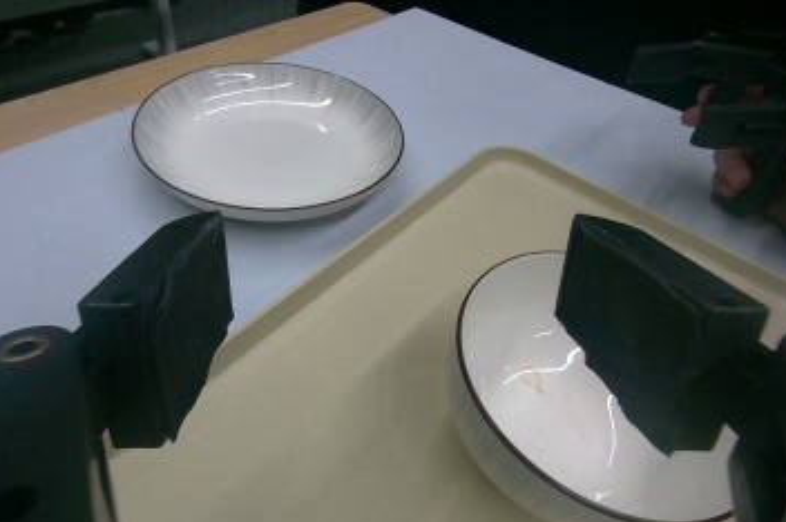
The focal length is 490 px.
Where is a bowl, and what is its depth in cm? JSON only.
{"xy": [269, 139], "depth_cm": 36.5}
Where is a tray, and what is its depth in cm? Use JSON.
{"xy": [318, 451], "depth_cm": 21.1}
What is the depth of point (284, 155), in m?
0.356
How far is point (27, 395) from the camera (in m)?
0.059
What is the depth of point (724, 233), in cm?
35.3
